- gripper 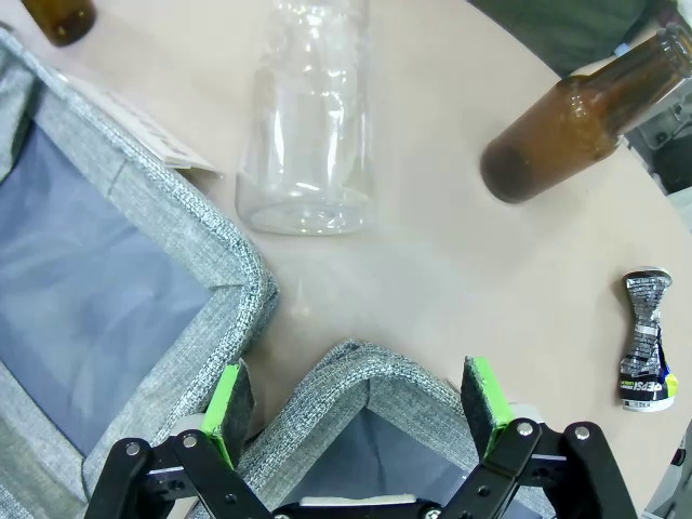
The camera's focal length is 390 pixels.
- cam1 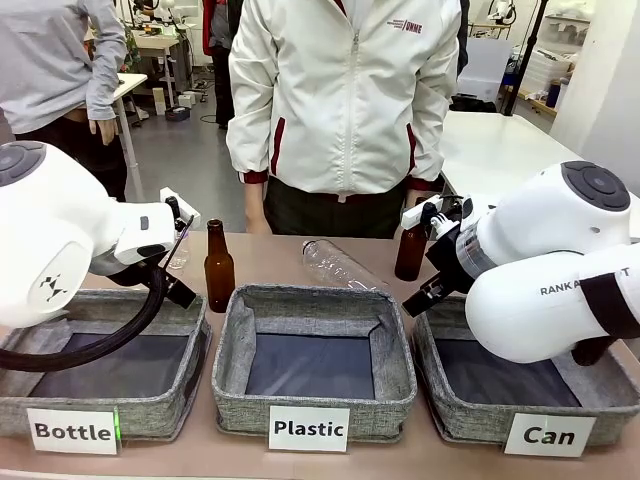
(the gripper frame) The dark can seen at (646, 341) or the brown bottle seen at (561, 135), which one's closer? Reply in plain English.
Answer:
Closer: the brown bottle
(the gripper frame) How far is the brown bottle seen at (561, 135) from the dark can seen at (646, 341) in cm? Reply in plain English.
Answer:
~20.4 cm
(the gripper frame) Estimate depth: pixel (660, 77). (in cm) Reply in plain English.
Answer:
Around 14.5 cm.
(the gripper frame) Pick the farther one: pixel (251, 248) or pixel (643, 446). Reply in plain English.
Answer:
pixel (643, 446)
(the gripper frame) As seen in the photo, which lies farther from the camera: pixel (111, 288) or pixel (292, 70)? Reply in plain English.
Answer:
Pixel (292, 70) is more distant.
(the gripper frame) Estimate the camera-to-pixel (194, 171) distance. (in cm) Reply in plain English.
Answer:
Approximately 26.4 cm.
